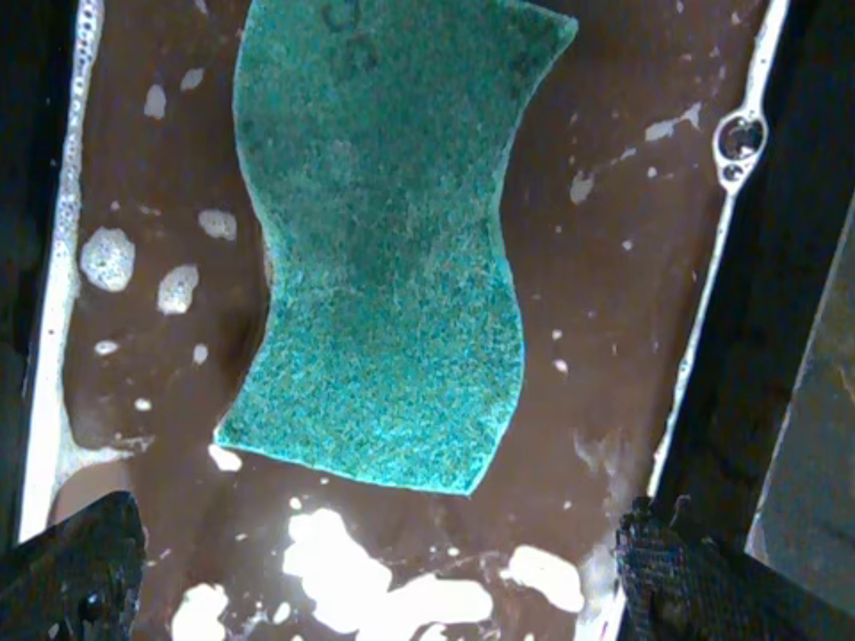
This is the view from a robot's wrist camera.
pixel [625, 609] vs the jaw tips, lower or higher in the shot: Lower.
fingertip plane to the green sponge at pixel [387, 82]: 8.5 centimeters.
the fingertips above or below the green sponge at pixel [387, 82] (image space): Below.
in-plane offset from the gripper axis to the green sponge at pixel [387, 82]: Right by 0.2 centimeters; up by 6.2 centimeters.
